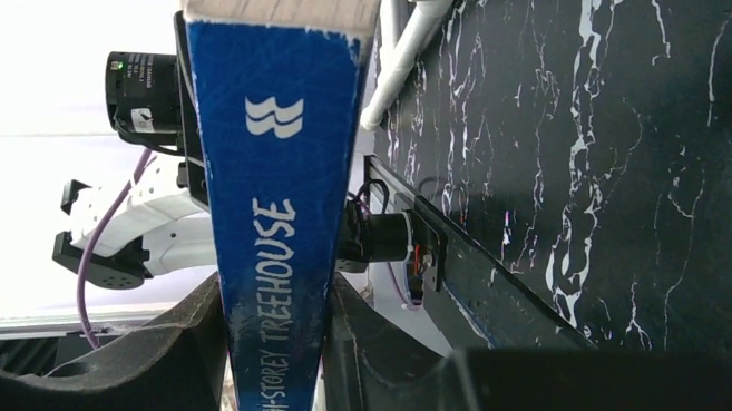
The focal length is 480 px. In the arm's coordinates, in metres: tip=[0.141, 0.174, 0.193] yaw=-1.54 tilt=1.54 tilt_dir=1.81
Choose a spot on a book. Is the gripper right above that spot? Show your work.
Book: at (282, 3)
Going straight down, the gripper lands: right of the picture
Offset right in the picture ≈ 0.003 m
Offset up in the picture ≈ 0.101 m
Picture right, in the arm's axes = (cos(yaw), sin(yaw)) = (cos(-1.54), sin(-1.54)) = (0.031, -1.000)
Picture up, in the arm's axes = (-sin(yaw), cos(yaw)) = (1.000, 0.031)
Move = offset right × picture right + offset up × picture up = 0.003 × (0.031, -1.000) + 0.101 × (1.000, 0.031) = (0.101, 0.000) m
New position = tip + move = (0.141, 0.174) + (0.101, 0.000) = (0.242, 0.174) m
Length of the move = √(0.101² + 0.000²) = 0.101 m
Lined up (within 0.02 m)? 0.101 ≥ 0.02, so no
